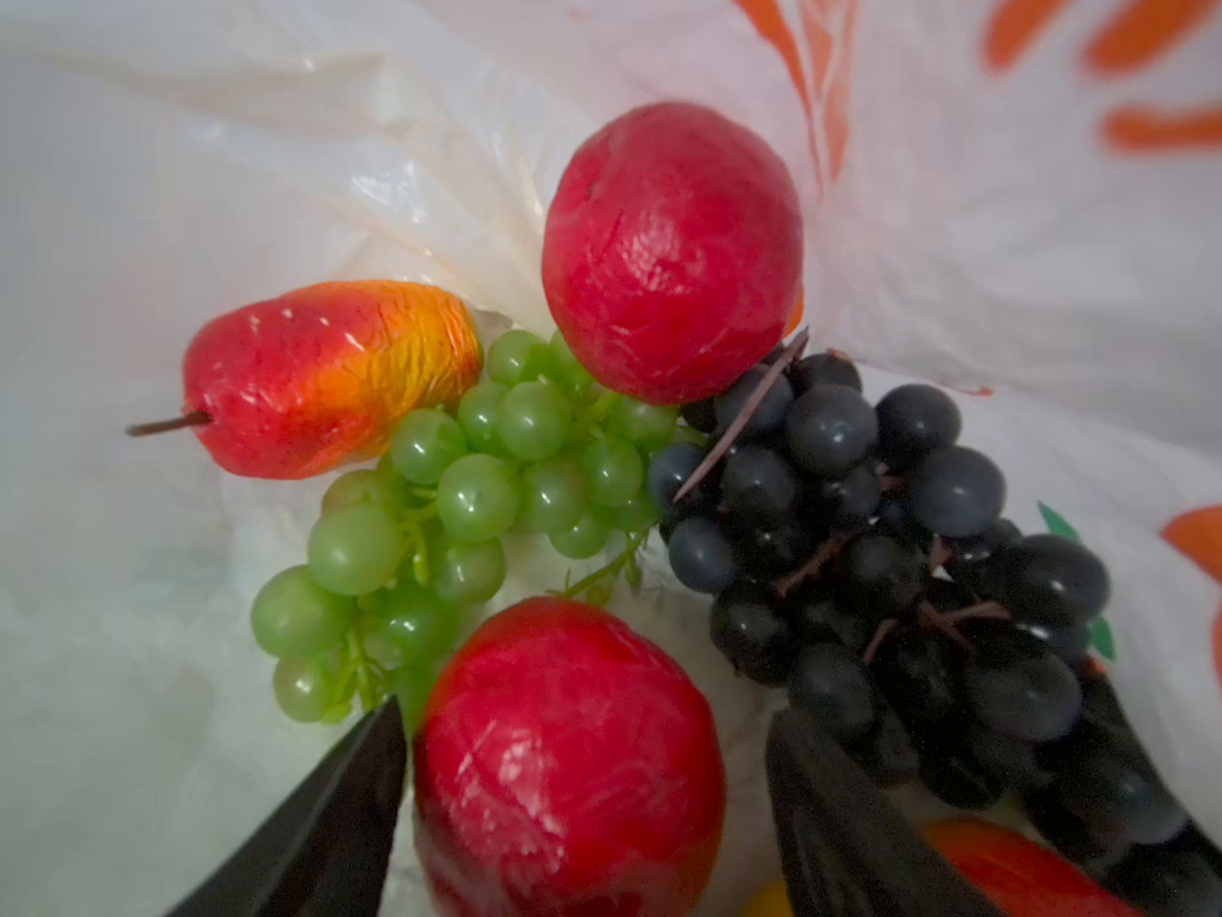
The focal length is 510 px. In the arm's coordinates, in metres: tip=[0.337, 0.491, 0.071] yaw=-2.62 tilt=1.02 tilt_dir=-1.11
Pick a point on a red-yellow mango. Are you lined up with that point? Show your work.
Red-yellow mango: at (330, 376)
Where the gripper would land, going straight down: (590, 741)
Error right in the picture ~ -0.061 m
Error up in the picture ~ 0.067 m
Picture right, in the arm's axes = (cos(yaw), sin(yaw)) = (cos(-2.62), sin(-2.62)) = (-0.867, -0.498)
Picture up, in the arm's axes = (-sin(yaw), cos(yaw)) = (0.498, -0.867)
Move = error right * picture right + error up * picture up = -0.061 * (-0.867, -0.498) + 0.067 * (0.498, -0.867) = (0.086, -0.028) m
Target = tip + move = (0.337, 0.491) + (0.086, -0.028) = (0.423, 0.463) m
Distance to move = sqrt(0.086**2 + (-0.028)**2) = 0.090 m
Lined up (within 0.02 m)? 0.090 >= 0.02, so no
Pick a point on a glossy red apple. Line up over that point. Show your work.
Glossy red apple: at (567, 786)
Where the gripper would land, going straight down: (590, 741)
Error right in the picture ~ -0.005 m
Error up in the picture ~ -0.007 m
Picture right, in the arm's axes = (cos(yaw), sin(yaw)) = (cos(-2.62), sin(-2.62)) = (-0.867, -0.498)
Picture up, in the arm's axes = (-sin(yaw), cos(yaw)) = (0.498, -0.867)
Move = error right * picture right + error up * picture up = -0.005 * (-0.867, -0.498) + (-0.007) * (0.498, -0.867) = (0.001, 0.009) m
Target = tip + move = (0.337, 0.491) + (0.001, 0.009) = (0.338, 0.500) m
Distance to move = sqrt(0.001**2 + 0.009**2) = 0.009 m
Lined up before the move (within 0.02 m)? 0.009 < 0.02, so yes
